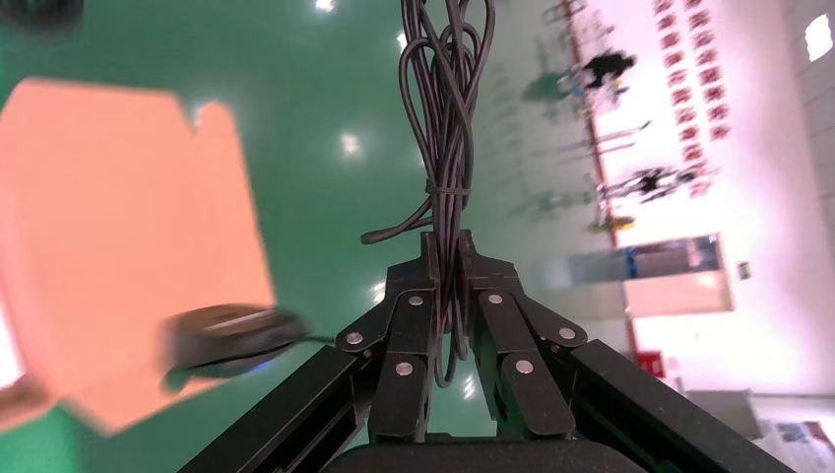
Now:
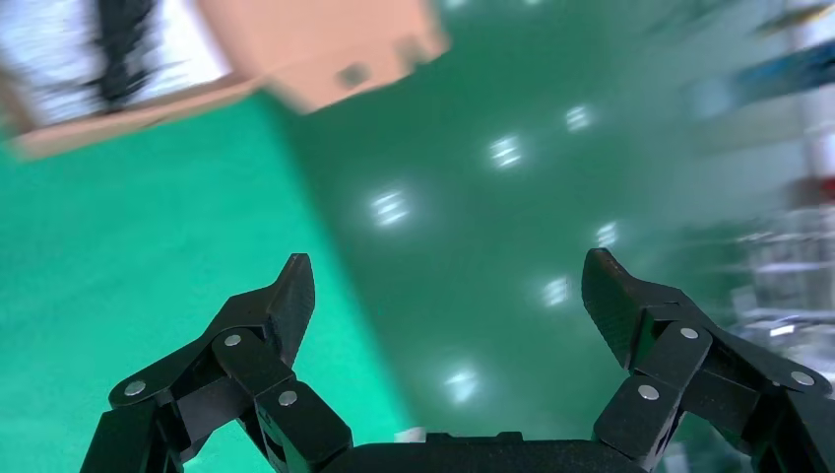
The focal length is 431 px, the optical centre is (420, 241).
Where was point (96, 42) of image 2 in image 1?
out of view
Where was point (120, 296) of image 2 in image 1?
out of view
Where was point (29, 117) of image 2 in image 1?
out of view
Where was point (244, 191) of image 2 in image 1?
out of view
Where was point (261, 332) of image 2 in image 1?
on the gripper
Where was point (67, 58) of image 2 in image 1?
out of view
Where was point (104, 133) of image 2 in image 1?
out of view
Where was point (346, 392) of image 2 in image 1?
out of view
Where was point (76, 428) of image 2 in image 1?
out of view
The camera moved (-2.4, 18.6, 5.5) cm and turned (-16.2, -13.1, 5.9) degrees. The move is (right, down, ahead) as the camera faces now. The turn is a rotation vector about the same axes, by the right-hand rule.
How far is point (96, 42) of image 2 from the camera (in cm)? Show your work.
In image 1: out of view, so can't triangulate
Depth ≈ 36.0 cm
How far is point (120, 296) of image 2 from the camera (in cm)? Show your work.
In image 1: out of view, so can't triangulate
Depth ≈ 36.7 cm
